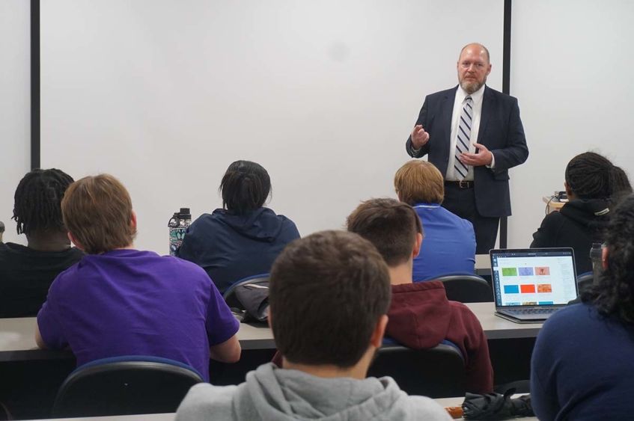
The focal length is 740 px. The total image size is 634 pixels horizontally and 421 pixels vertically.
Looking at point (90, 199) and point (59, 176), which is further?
point (59, 176)

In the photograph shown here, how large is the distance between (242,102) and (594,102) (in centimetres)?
290

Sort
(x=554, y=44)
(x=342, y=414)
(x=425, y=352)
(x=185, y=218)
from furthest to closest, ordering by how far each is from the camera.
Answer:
(x=554, y=44) → (x=185, y=218) → (x=425, y=352) → (x=342, y=414)

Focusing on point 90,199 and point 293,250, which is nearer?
point 293,250

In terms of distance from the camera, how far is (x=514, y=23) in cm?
571

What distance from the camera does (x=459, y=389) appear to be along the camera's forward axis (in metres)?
2.09

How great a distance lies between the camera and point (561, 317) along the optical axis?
1.48m

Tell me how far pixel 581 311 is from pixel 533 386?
0.20 m

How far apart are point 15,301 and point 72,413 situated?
928mm

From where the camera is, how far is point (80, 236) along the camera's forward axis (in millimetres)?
2107

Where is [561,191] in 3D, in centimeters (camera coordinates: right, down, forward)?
(196, -16, 591)

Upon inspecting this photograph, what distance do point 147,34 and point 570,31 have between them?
330cm

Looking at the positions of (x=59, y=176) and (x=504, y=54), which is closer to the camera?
(x=59, y=176)

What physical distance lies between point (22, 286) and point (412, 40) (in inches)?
149

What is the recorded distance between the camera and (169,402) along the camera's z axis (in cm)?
180

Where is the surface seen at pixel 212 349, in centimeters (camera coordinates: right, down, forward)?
(-31, 42, 221)

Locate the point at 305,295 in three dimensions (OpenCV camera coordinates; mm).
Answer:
(-16, 119, 1031)

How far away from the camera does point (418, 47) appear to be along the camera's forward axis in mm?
5539

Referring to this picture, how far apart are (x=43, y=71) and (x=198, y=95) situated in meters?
1.04

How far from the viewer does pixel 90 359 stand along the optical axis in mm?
1958

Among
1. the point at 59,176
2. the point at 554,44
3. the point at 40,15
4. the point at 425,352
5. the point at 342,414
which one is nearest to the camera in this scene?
the point at 342,414

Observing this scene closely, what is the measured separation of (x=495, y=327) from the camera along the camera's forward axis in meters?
2.54

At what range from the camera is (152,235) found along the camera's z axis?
5234mm
